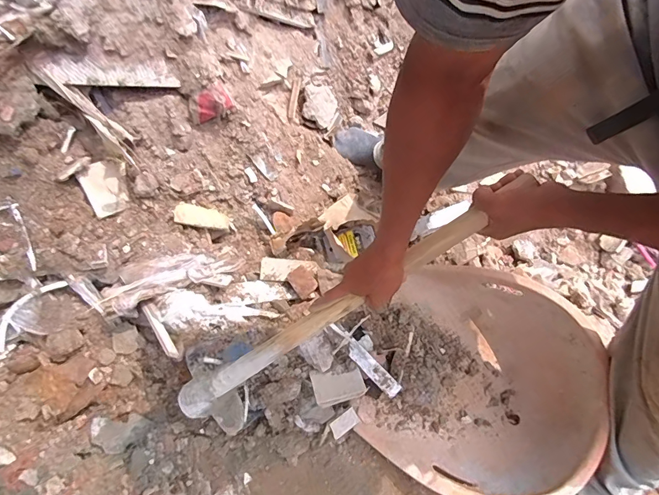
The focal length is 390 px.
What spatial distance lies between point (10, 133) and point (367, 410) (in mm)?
839

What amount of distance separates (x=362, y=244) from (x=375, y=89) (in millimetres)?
442

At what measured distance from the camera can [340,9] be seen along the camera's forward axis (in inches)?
38.87

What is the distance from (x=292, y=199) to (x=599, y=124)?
64.4cm

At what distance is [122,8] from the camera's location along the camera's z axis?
0.710 m

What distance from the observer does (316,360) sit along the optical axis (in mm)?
799

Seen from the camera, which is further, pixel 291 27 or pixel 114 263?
pixel 291 27

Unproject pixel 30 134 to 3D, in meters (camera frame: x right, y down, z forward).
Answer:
(-0.537, -0.204, 0.704)

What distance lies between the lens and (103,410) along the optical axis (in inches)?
31.35

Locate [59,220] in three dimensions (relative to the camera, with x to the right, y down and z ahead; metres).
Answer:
(-0.515, -0.051, 0.752)

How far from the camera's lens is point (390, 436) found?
0.809 metres

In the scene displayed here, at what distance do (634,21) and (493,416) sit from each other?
73.2cm

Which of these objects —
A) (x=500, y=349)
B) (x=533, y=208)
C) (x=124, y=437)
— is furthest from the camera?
(x=500, y=349)

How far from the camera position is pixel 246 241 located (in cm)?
91.8

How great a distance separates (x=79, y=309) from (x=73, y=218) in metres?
0.184

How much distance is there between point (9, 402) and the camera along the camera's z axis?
74.5 cm

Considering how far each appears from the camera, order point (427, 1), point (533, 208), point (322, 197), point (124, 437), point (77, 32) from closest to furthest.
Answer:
1. point (427, 1)
2. point (533, 208)
3. point (77, 32)
4. point (124, 437)
5. point (322, 197)

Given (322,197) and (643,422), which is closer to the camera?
(643,422)

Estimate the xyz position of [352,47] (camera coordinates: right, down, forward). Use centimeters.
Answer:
(6.1, -52.9, 102.6)

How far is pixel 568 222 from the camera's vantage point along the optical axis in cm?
45.3

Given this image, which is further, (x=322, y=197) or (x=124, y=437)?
(x=322, y=197)

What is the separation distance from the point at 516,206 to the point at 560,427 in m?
0.543

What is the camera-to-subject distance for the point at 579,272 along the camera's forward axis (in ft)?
3.285
